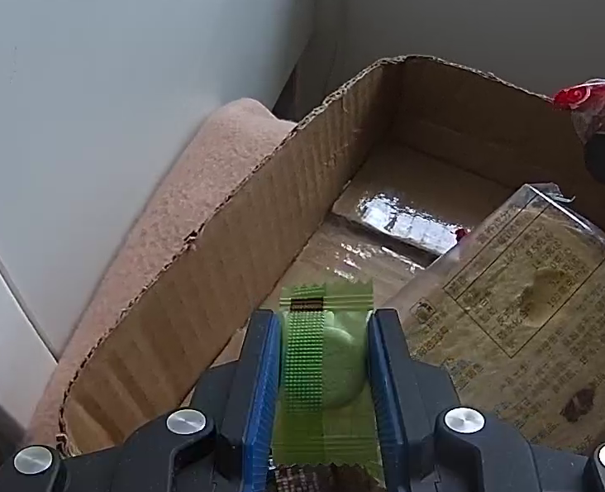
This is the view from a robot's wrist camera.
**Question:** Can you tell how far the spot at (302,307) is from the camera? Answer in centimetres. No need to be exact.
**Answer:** It's 13 cm away.

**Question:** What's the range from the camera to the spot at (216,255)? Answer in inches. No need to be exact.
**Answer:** Estimated at 7 in.

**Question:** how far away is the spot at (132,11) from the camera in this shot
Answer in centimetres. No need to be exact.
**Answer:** Close to 22 cm.

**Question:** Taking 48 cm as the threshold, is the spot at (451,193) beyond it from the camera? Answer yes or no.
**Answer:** no

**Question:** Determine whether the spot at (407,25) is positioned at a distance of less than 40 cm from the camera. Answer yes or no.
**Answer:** no

